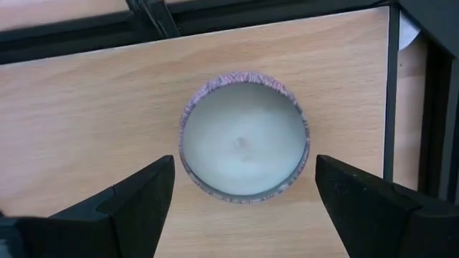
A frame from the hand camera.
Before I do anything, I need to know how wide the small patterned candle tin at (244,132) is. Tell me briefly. Roughly 2.4 in.
